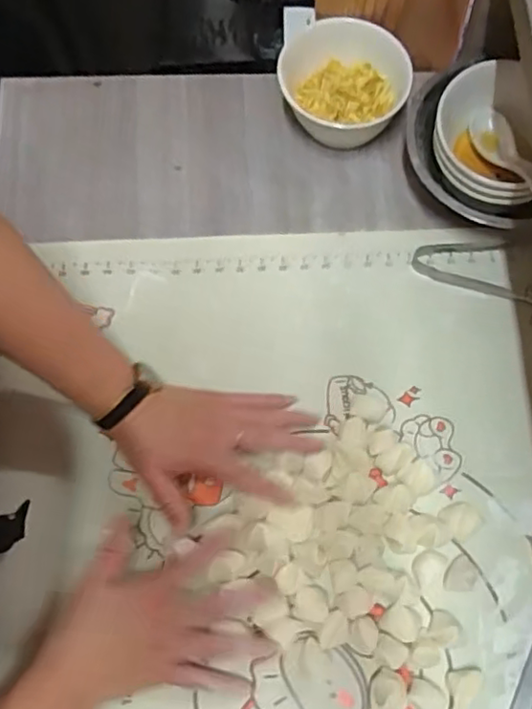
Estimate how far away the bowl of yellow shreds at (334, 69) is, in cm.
58.2
